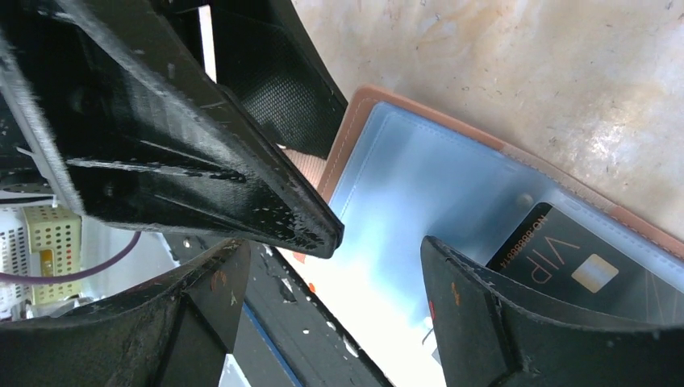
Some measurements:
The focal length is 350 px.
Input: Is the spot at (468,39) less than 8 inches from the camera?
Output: yep
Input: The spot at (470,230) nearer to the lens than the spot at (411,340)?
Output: yep
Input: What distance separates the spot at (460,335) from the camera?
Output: 4.1 inches
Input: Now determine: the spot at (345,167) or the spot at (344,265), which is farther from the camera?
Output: the spot at (344,265)
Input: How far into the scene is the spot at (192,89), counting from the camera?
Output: 3.4 inches
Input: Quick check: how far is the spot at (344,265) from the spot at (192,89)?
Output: 5.5 inches
